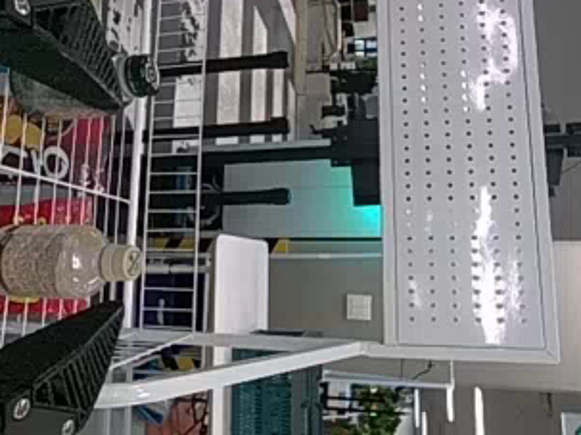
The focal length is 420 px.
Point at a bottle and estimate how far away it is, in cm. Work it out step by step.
Location: (45, 261)
Edge pixels: (60, 227), (60, 296)
Apparent size = 296 - 227 = 69 px
Real size ≈ 5.3 cm
Depth = focal length * real size / apparent size = 420 * 5.3 / 69 = 32.3 cm
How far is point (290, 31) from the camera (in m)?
6.562
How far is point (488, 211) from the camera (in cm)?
49.4
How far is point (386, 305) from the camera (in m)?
0.488
